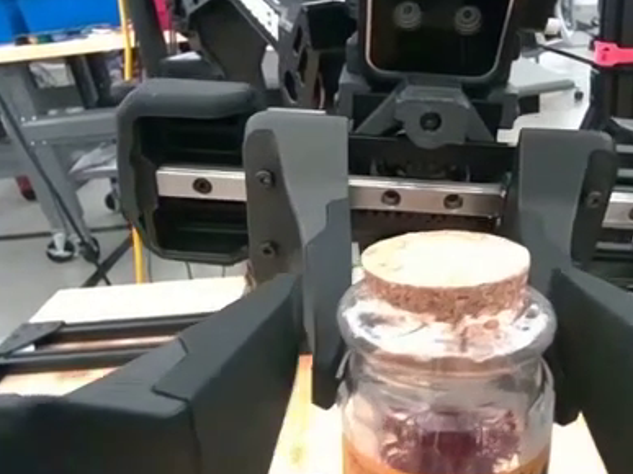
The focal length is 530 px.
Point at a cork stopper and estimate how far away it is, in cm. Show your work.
Location: (448, 275)
Endpoints: (363, 276), (525, 276)
Span in the image = 525 - 363 = 162 px
Actual span ~ 2.7 cm
Distance from the camera = focal length * actual span / span in the image = 530 * 2.7 / 162 = 8.8 cm
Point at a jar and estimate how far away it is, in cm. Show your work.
Location: (445, 321)
Endpoints: (347, 362), (543, 362)
Span in the image = 543 - 347 = 196 px
Actual span ~ 3.4 cm
Distance from the camera = focal length * actual span / span in the image = 530 * 3.4 / 196 = 9.2 cm
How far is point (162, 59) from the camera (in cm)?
91.9
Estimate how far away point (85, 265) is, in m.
2.544
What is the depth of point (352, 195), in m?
0.168
